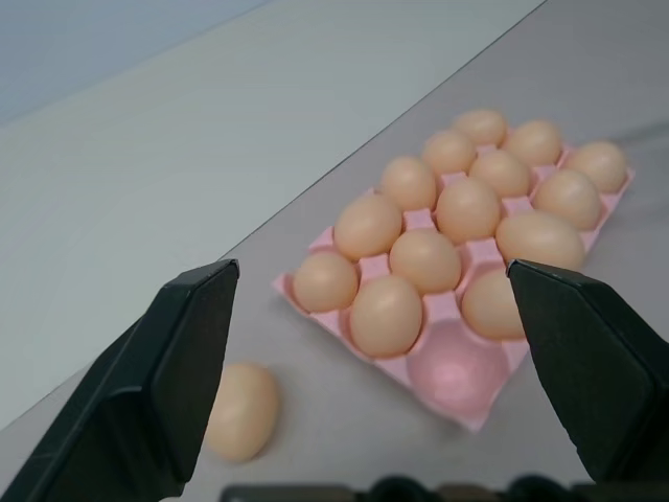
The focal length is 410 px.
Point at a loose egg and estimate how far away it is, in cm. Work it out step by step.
Pixel: (243, 411)
Endpoints: (232, 461), (259, 364)
Span in the image = sqrt((259 - 232)**2 + (461 - 364)**2) = 101 px
Physical span ~ 4.6 cm
Distance = focal length * physical span / span in the image = 410 * 4.6 / 101 = 18.7 cm
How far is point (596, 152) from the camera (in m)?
0.276
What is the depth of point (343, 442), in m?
0.205
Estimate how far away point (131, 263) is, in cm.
30.9
